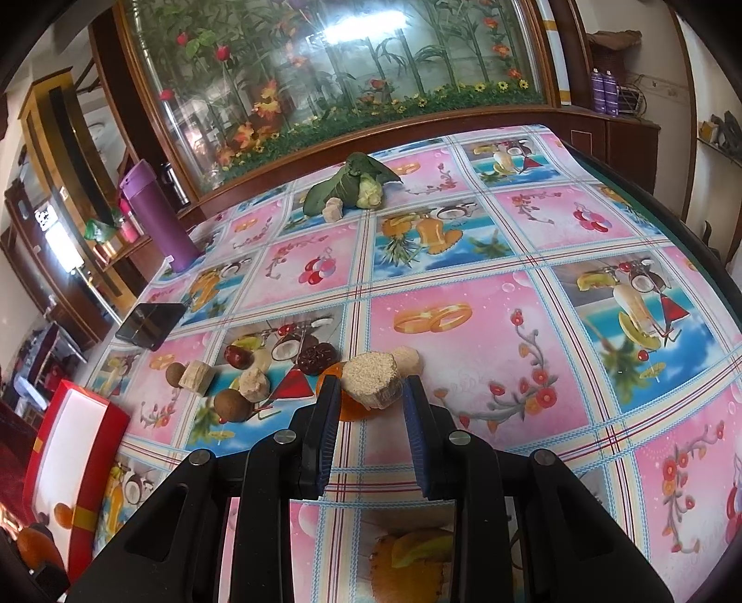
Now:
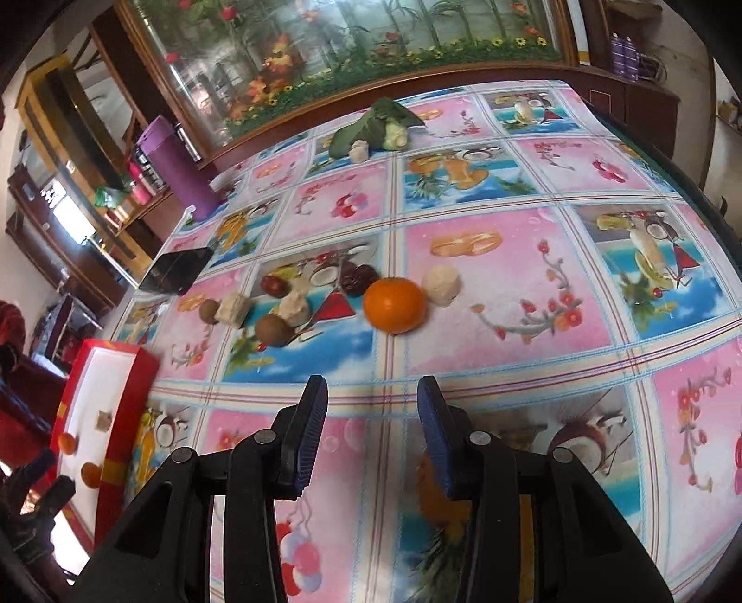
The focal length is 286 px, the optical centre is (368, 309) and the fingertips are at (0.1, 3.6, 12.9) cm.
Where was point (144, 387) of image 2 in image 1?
[114, 440]
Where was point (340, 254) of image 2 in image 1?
[302, 327]
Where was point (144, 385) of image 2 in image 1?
[114, 439]
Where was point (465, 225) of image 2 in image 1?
[433, 296]
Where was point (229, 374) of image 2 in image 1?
[192, 443]
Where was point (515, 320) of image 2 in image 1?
[482, 405]
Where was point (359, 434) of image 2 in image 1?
[313, 521]
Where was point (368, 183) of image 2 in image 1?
[339, 246]
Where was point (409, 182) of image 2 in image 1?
[380, 245]
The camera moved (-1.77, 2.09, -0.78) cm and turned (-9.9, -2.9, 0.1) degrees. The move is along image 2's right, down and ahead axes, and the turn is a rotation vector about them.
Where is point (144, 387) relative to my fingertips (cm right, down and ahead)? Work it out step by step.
In image 1: (114, 440)
Lens distortion: too large to triangulate
Depth by eye: about 22.0 cm
Right of the camera: about -23.2 cm
Down from the camera: about 8.0 cm
From the fingertips = (right, down, depth) - fingertips = (-23.2, 8.0, 22.0) - (0.1, 3.6, 12.9) = (-23.3, 4.4, 9.1) cm
Would closing now pinch that exact spot? no
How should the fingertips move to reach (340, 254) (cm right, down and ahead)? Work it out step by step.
In image 1: (302, 327)
Lens distortion: small
Corrected for the turn = (302, 327) rotated by (9.9, 2.9, -0.1) degrees = (317, 278)
Shift in y = 278 - 254 = 24 px
Pixels from centre = 278 - 309 = -31 px
Depth = (focal length * move down - pixels from centre * move ahead) / shift = (286 * 2.09 - (-31) * (-0.78)) / 24 = (597.74 - 24.18) / 24 = 573.56 / 24 = 23.9 cm
Right of the camera = (x - centre x) * depth / focal length = (340 - 368) * 23.9 / 286 = -2.3 cm
Down from the camera = (y - centre y) * depth / focal length = (254 - 309) * 23.9 / 286 = -4.6 cm
From the fingertips = (right, down, depth) - fingertips = (-2.3, -4.6, 23.9) - (0.1, 3.6, 12.9) = (-2.4, -8.2, 11.0) cm
Would closing now pinch that exact spot? no
